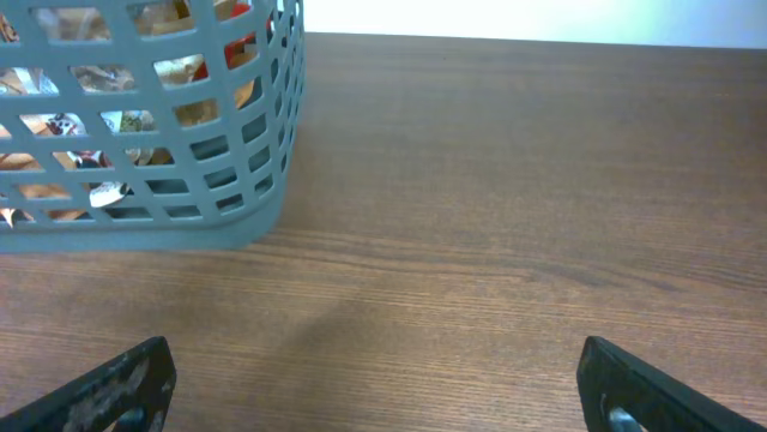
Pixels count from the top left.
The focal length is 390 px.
> Determine how far the end effector tips are from the basket near (258, 180). Answer in centimeters.
Something like 18.7 centimetres.
